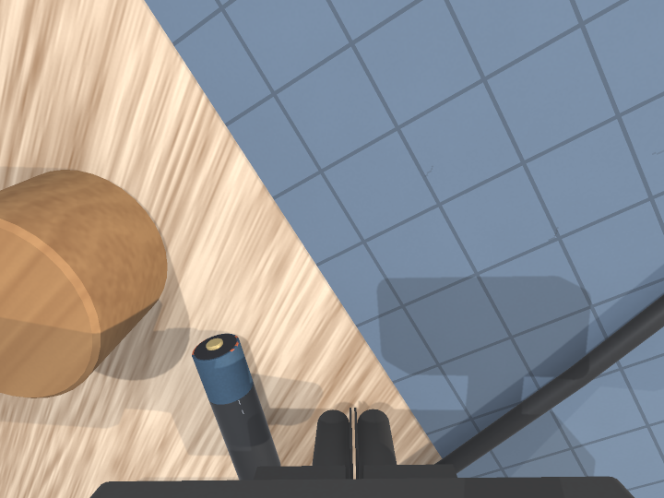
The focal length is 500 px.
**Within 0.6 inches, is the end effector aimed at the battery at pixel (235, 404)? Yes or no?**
No

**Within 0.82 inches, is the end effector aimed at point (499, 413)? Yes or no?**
No

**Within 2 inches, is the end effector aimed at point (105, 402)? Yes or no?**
No

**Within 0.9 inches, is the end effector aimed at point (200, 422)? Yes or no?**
No

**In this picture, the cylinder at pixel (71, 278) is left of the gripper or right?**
Left

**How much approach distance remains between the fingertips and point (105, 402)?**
2.6 centimeters

